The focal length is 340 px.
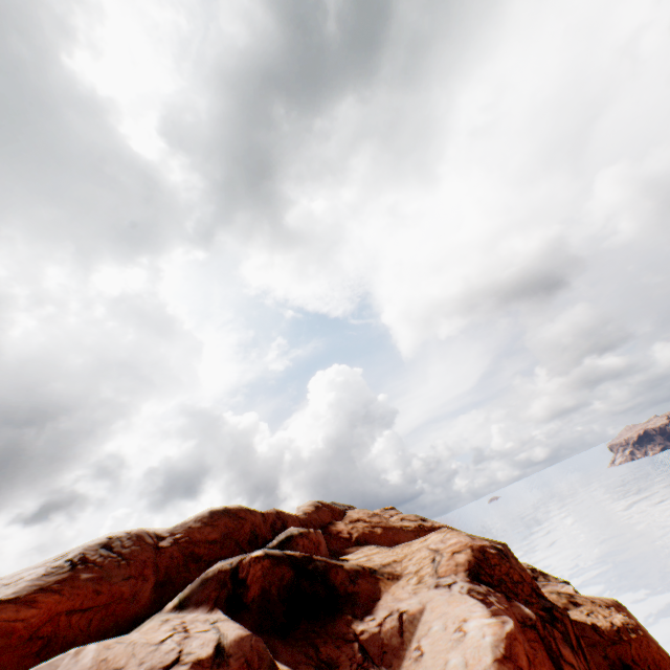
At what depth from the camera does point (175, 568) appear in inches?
819

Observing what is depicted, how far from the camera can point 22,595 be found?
16250 mm

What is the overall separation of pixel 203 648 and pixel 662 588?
3201 inches

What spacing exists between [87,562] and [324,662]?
14.3 m

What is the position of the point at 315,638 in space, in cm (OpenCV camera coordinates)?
(-90, 1416, 1565)

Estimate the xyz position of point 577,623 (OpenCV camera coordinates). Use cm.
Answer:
(1592, 1894, 2200)

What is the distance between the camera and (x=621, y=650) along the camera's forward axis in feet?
66.1

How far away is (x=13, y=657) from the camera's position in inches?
594

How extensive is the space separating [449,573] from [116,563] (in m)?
19.3

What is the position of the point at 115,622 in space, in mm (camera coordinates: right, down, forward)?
(-11723, 15360, 17906)

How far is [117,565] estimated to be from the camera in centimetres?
1931

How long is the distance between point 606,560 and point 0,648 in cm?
10802

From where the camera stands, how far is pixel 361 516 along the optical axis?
1379 inches

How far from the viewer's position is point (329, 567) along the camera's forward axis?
1991 cm

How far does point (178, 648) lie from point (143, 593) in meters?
8.45

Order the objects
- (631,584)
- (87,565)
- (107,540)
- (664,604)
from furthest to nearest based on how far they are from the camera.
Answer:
1. (631,584)
2. (664,604)
3. (107,540)
4. (87,565)

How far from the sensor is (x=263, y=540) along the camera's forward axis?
25.2 m

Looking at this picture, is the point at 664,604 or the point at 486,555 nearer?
the point at 486,555

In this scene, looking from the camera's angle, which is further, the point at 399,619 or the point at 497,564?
the point at 497,564

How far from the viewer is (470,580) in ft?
60.0

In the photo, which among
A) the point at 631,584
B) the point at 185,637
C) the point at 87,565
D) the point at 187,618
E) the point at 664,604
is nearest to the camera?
the point at 185,637

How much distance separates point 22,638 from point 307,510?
2114cm

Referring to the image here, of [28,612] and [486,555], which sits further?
[486,555]
